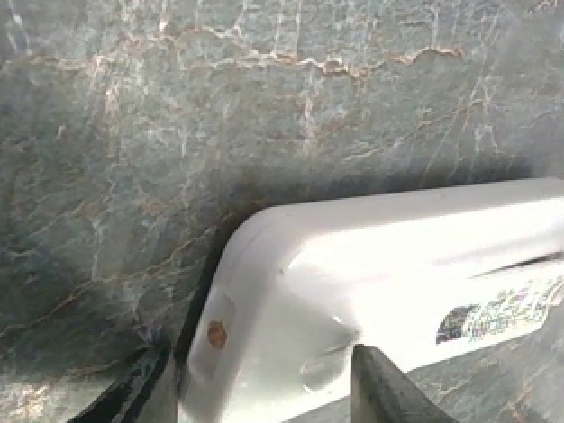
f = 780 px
**Question:** Out of the surface at [408, 393] and the surface at [2, 6], which is closer in?
**Answer:** the surface at [2, 6]

**Question:** So how far is the surface at [141, 31] from the surface at [408, 393]?
**Answer:** roughly 6.3 centimeters

**Question:** Along the viewing direction, how far away is the surface at [536, 202]?
**Answer:** roughly 19.4 centimeters

**Question:** Camera-to-surface at [141, 31] range?
**Answer:** roughly 10.5 centimeters

**Question:** Quick one: depth of the surface at [343, 332]?
**Answer:** roughly 15.1 centimeters

**Question:** Is the camera more than 30 centimeters away from the surface at [206, 44]? Return a boolean.
**Answer:** false

